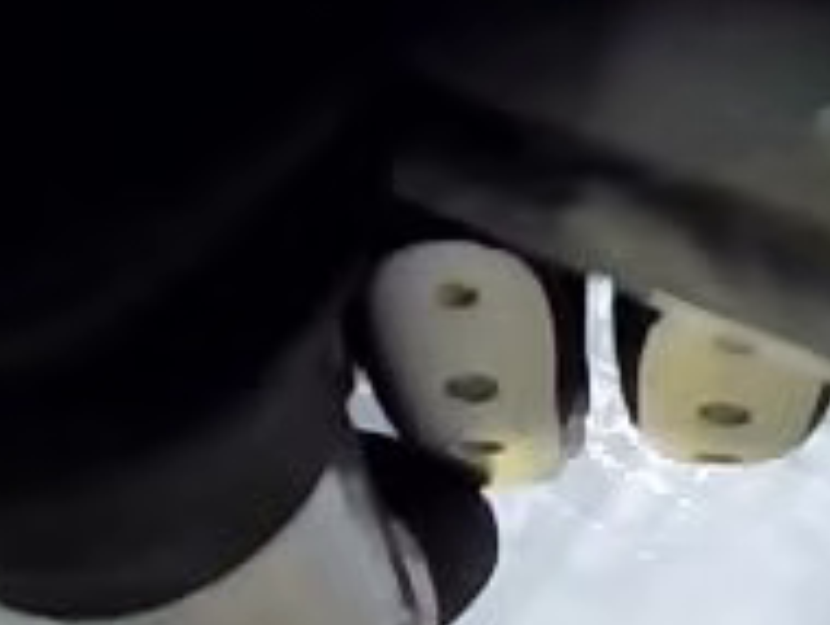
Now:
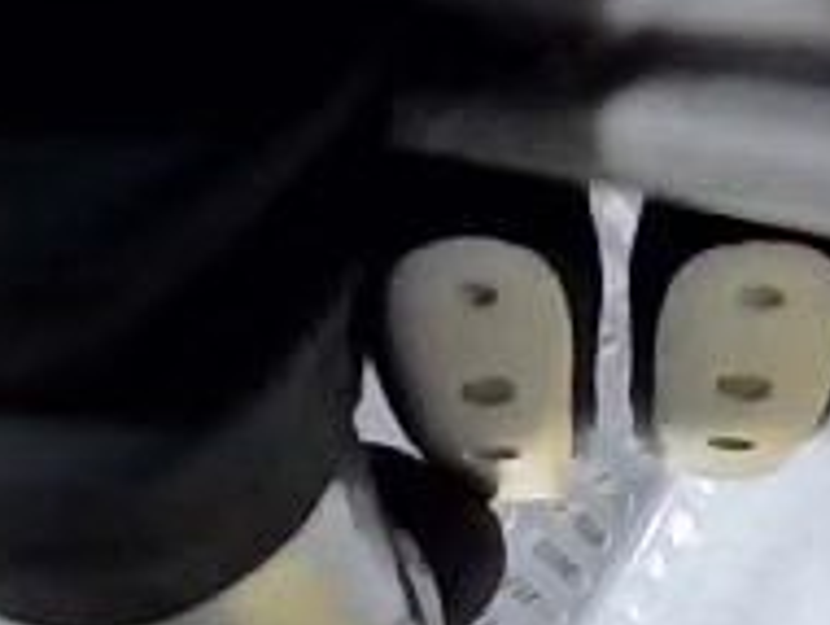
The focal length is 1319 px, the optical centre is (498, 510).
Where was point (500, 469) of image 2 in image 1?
on the gripper
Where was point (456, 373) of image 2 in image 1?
on the gripper
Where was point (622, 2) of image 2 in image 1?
moved
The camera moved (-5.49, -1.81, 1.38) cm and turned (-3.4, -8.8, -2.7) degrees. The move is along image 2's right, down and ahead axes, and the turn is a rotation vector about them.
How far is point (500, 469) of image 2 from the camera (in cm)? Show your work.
Match in image 1: it moves with the camera, so can't triangulate
Depth ≈ 11.5 cm
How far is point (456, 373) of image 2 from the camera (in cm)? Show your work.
Match in image 1: it moves with the camera, so can't triangulate
Depth ≈ 10.2 cm
